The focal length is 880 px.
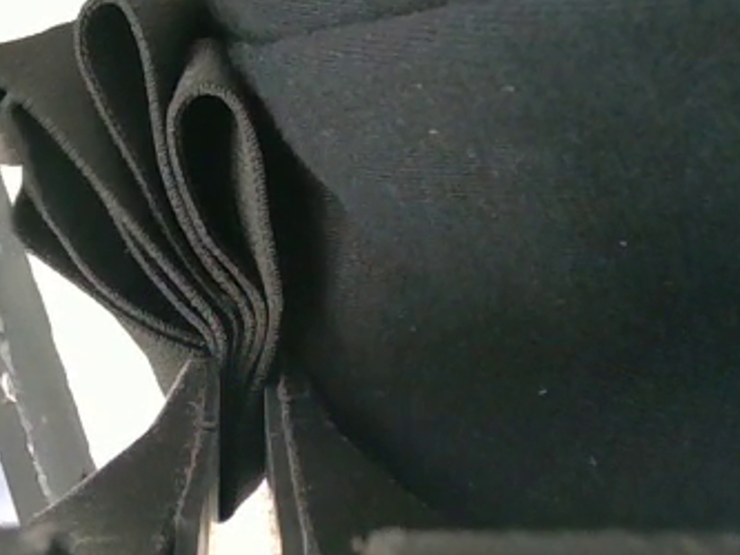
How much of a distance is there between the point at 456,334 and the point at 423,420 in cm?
1.6

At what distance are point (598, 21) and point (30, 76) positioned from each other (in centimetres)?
8.2

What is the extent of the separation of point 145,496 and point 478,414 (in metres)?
0.044

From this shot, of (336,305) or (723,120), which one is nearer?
(723,120)

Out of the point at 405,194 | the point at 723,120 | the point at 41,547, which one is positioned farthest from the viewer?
the point at 405,194

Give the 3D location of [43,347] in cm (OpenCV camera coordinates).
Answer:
(-11.1, 2.4, 28.7)

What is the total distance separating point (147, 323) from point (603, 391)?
0.241ft

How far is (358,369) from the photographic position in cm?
12.4

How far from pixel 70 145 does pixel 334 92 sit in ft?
0.132

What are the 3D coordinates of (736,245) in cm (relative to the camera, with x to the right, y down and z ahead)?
(3.2, -0.3, 8.2)

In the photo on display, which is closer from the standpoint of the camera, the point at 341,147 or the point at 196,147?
the point at 341,147

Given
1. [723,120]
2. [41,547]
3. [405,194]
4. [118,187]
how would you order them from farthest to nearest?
1. [118,187]
2. [405,194]
3. [723,120]
4. [41,547]

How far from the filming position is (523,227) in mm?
96

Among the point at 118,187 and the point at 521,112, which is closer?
the point at 521,112

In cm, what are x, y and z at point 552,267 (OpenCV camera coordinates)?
(1.9, -0.1, 9.5)

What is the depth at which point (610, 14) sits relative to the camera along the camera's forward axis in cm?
8.3

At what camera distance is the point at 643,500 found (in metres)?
0.097

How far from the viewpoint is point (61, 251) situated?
14.1 centimetres

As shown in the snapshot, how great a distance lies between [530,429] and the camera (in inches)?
4.16

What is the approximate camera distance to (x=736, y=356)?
0.085 metres

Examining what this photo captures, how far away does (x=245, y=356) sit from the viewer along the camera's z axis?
13.0cm

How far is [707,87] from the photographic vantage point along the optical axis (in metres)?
0.079

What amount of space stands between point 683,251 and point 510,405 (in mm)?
30
